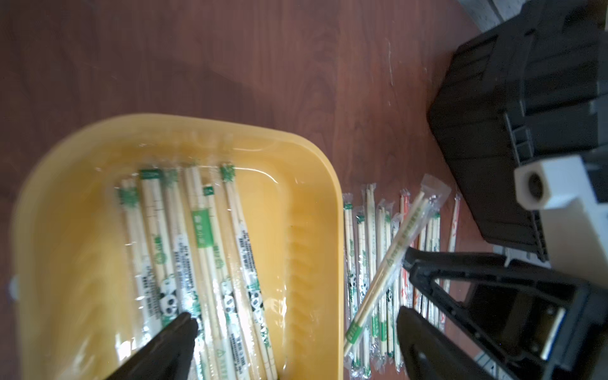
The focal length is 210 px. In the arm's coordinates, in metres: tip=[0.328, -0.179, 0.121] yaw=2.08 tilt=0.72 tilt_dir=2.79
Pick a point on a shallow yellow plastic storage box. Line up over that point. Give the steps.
Shallow yellow plastic storage box: pixel (306, 246)
Going straight down, the gripper lands at: (233, 253)
Error right in the image ≈ 0.058 m
Error up in the image ≈ 0.003 m
Image right, in the arm's axes = (cos(yaw), sin(yaw)) = (cos(2.08), sin(2.08)) = (-0.487, 0.873)
Image up, in the arm's axes = (-sin(yaw), cos(yaw)) = (-0.873, -0.487)
Move = error right * image right + error up * image up = 0.058 * (-0.487, 0.873) + 0.003 * (-0.873, -0.487) = (-0.031, 0.049) m
Goal = tip + move = (0.328, -0.179) + (-0.031, 0.049) = (0.297, -0.130) m
Distance to move = sqrt((-0.031)^2 + 0.049^2) = 0.058 m
Lined up already (within 0.02 m)? 0.058 >= 0.02, so no
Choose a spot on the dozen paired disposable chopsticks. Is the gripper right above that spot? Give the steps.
Dozen paired disposable chopsticks: pixel (203, 236)
Going straight down, the gripper lands at: (233, 253)
Error right in the image ≈ -0.023 m
Error up in the image ≈ 0.018 m
Image right, in the arm's axes = (cos(yaw), sin(yaw)) = (cos(2.08), sin(2.08)) = (-0.487, 0.873)
Image up, in the arm's axes = (-sin(yaw), cos(yaw)) = (-0.873, -0.487)
Move = error right * image right + error up * image up = -0.023 * (-0.487, 0.873) + 0.018 * (-0.873, -0.487) = (-0.005, -0.029) m
Goal = tip + move = (0.328, -0.179) + (-0.005, -0.029) = (0.323, -0.208) m
Distance to move = sqrt((-0.005)^2 + (-0.029)^2) = 0.029 m
Lined up (within 0.02 m)? 0.029 >= 0.02, so no
